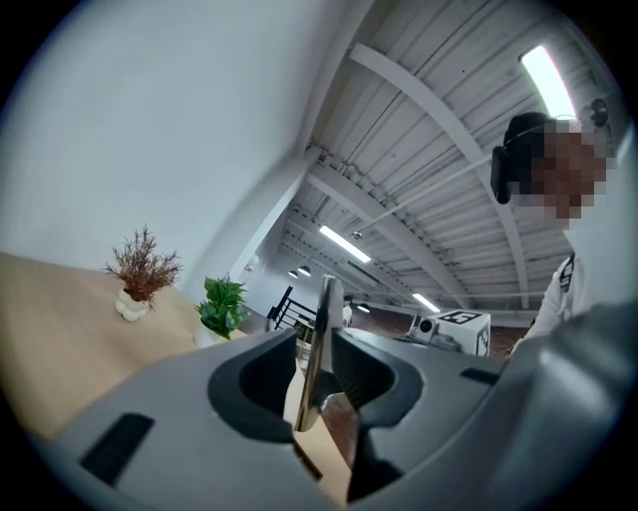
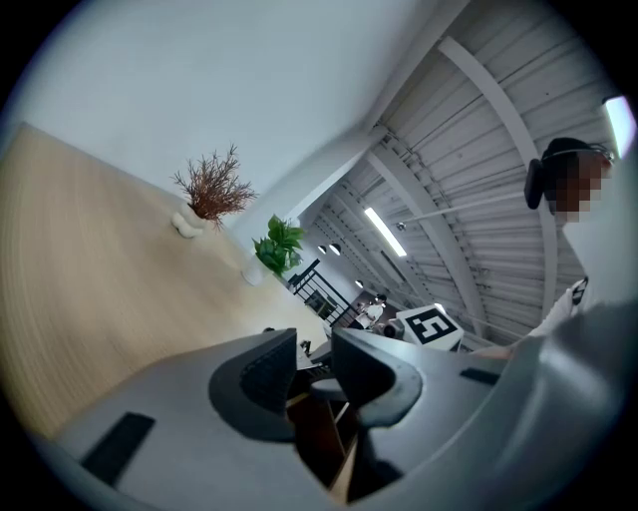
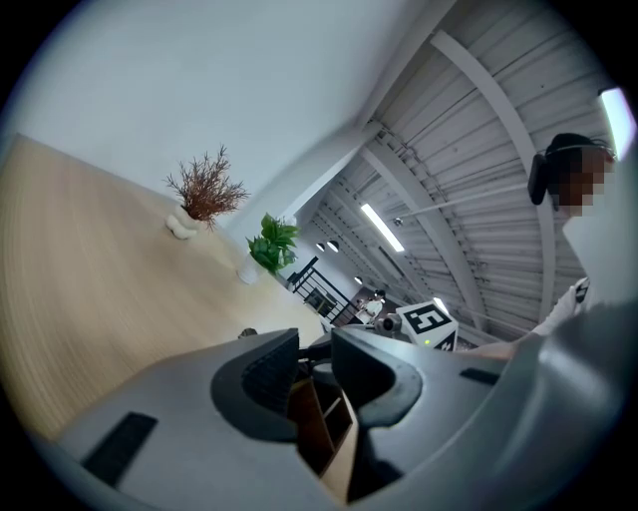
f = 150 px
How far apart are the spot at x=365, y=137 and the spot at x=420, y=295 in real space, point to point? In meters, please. approx 4.32 metres
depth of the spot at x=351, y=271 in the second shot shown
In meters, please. Close to 4.41 metres.
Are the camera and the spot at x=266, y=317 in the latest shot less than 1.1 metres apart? Yep.
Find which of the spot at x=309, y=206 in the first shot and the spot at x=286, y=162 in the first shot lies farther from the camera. The spot at x=309, y=206 in the first shot is the farther one.
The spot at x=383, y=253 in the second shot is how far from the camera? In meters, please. It's 4.00 metres away.
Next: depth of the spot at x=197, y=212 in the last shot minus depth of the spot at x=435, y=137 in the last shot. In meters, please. Just about -0.81 metres.
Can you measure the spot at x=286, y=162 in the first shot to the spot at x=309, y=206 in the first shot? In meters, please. Approximately 1.65 metres.
